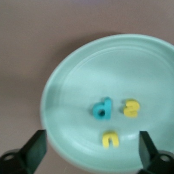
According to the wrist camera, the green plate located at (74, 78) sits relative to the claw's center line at 50 mm up.
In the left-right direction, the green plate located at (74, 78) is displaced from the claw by 26 mm left.
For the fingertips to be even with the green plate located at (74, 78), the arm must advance 44 mm.
